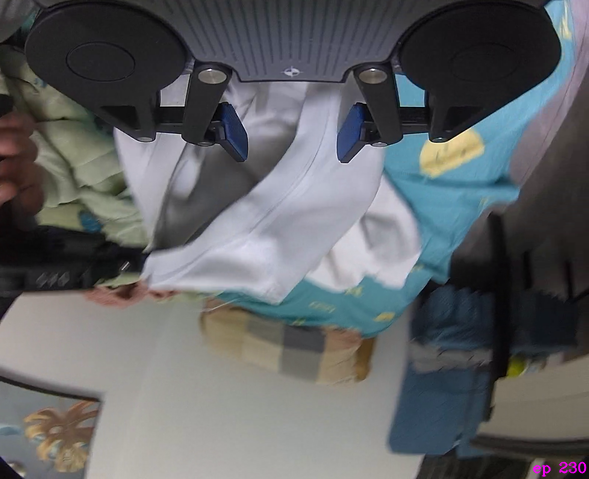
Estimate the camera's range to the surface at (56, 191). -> 33.6 cm
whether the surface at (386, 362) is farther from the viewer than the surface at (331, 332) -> yep
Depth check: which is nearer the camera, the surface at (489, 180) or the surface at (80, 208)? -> the surface at (489, 180)
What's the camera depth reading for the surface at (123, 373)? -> 103.9 cm
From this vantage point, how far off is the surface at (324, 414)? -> 104.7 cm
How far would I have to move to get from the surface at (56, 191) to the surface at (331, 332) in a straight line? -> 93.6 cm
